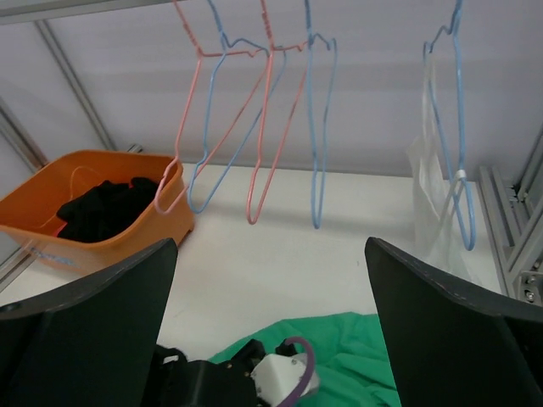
Looking through the camera, the surface at (399, 336) is about 112 mm away.
Measured point to point, the surface at (347, 304) and the surface at (39, 365) are 573 mm apart.
Of the surface at (320, 311) and the surface at (379, 136), the more remote from the camera is the surface at (379, 136).
Between the surface at (347, 304) and the surface at (39, 365), the lens is nearest to the surface at (39, 365).
In this image, the depth of the surface at (208, 365) is roughly 286 mm.
The camera sees the surface at (330, 297) at a depth of 606 mm.
